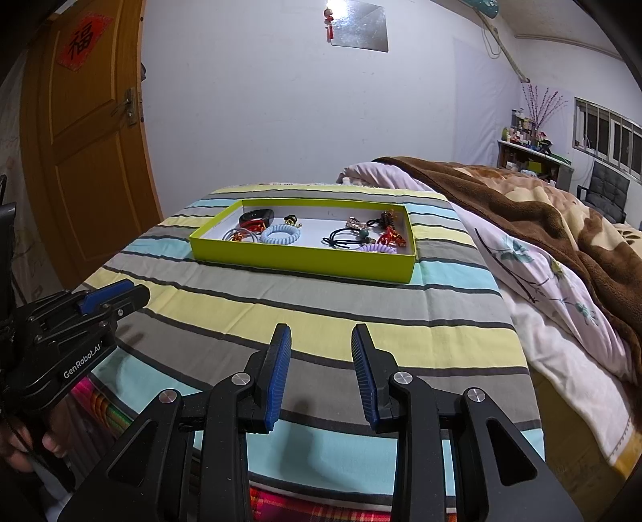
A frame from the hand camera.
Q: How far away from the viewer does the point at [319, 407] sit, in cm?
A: 14.6 cm
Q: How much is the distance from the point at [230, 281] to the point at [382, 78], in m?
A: 1.615 m
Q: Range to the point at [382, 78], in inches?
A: 46.9 in
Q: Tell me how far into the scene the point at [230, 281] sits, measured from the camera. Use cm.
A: 26.9 cm
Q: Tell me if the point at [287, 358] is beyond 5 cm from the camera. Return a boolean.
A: true
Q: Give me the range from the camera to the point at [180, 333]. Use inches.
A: 7.9 in
